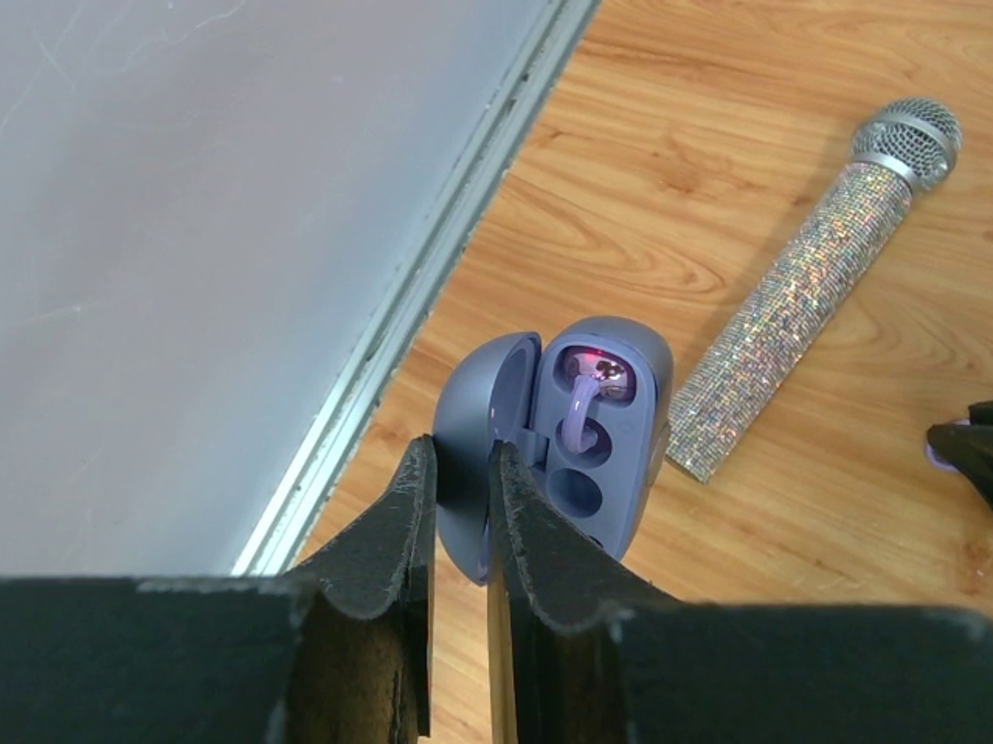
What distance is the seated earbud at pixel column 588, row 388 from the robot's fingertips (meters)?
0.032 meters.

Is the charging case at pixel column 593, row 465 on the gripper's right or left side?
Right.

